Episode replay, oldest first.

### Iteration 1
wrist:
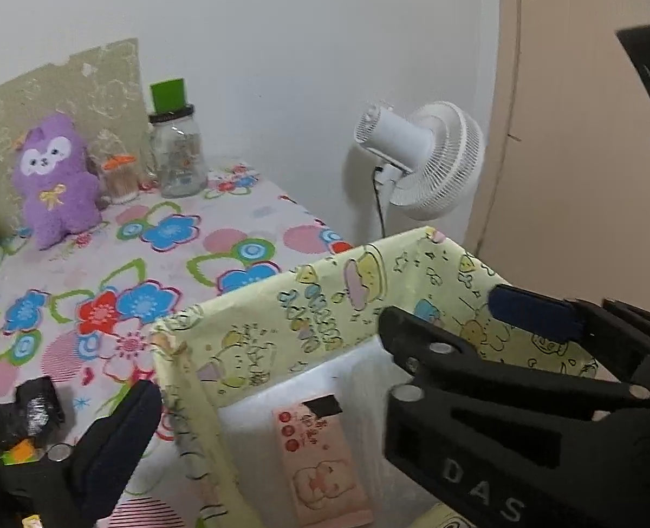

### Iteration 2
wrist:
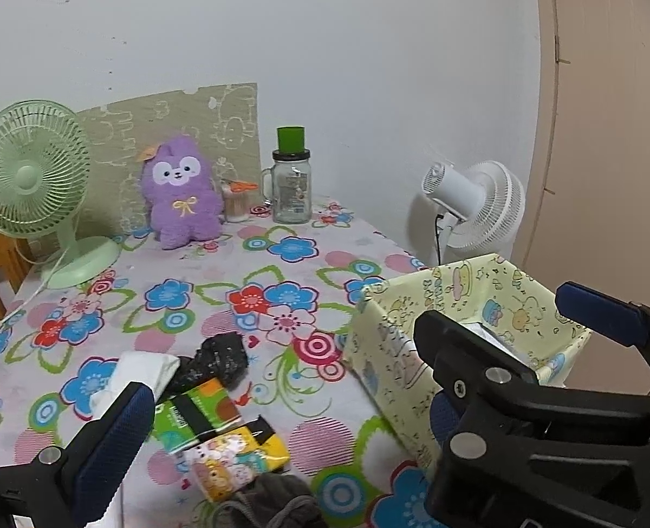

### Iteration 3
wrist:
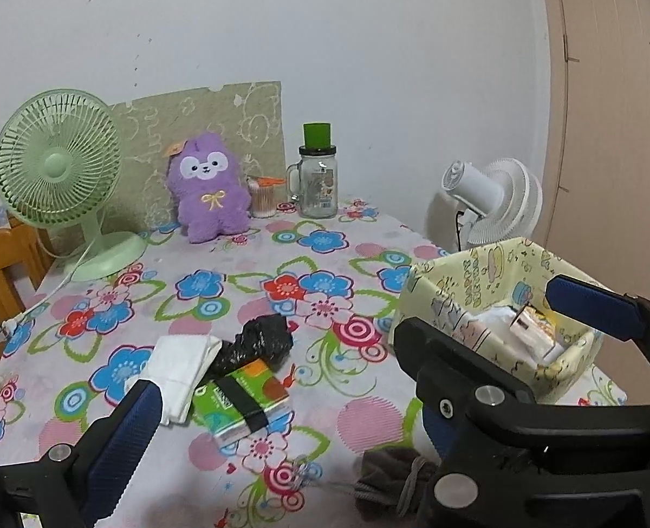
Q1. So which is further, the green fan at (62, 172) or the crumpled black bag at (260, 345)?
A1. the green fan

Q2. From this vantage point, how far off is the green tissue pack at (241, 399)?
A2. 24.8 cm

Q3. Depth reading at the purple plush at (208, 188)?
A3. 56.1 cm

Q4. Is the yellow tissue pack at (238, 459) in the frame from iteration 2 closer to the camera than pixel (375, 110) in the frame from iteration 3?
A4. yes

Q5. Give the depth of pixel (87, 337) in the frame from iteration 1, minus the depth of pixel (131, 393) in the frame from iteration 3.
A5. 16.6 cm

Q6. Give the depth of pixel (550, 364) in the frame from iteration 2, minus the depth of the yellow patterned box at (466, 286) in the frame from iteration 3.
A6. -12.3 cm

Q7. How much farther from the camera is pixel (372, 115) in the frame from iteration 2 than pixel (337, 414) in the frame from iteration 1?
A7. 57.8 cm

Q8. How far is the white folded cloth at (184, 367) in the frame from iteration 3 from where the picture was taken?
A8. 25.4 cm

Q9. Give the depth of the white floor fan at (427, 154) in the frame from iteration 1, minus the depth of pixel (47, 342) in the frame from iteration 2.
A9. 34.0 cm

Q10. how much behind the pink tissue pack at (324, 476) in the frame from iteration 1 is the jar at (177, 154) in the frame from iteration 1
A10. 28.4 cm

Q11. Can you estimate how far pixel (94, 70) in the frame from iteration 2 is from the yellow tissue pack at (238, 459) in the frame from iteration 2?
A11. 69.3 cm

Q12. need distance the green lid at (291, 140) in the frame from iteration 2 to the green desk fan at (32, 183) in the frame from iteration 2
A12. 44.3 cm

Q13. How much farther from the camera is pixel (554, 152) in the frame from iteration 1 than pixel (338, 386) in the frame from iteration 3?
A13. 52.3 cm

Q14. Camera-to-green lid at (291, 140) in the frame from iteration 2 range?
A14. 58.3 cm

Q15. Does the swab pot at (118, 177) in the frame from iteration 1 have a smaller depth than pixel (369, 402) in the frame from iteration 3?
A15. no

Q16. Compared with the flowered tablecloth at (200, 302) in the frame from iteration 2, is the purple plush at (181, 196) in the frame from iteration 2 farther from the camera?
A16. yes

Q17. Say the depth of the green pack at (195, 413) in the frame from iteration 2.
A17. 24.6 cm

